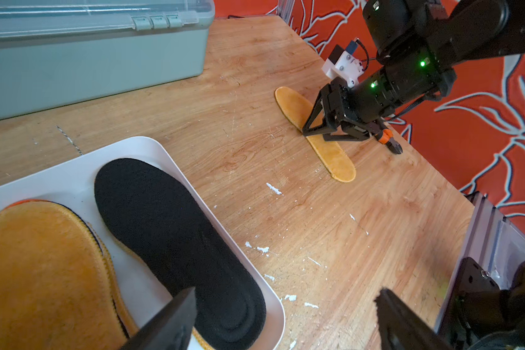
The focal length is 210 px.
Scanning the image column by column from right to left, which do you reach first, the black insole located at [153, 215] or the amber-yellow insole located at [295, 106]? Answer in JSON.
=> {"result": "the amber-yellow insole"}
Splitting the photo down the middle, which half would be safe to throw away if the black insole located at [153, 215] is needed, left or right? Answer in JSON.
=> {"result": "right"}
